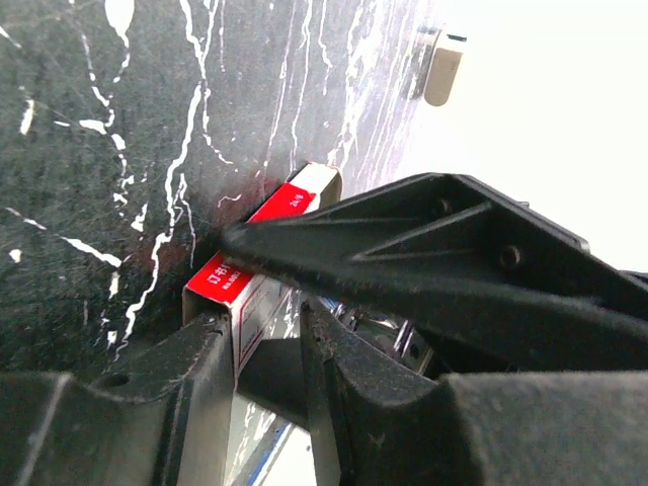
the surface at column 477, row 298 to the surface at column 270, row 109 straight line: 8.0 cm
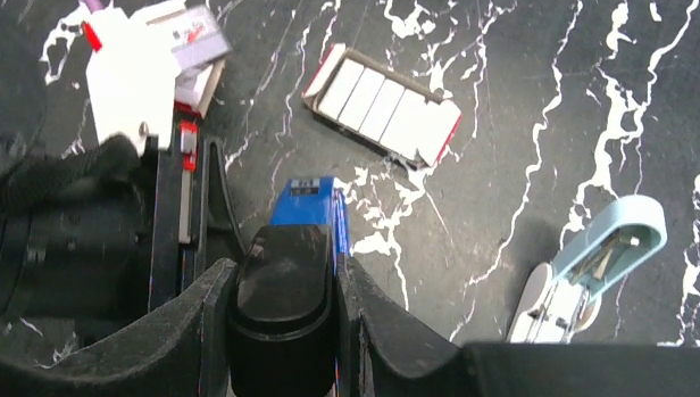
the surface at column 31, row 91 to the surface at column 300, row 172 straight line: 18.3 cm
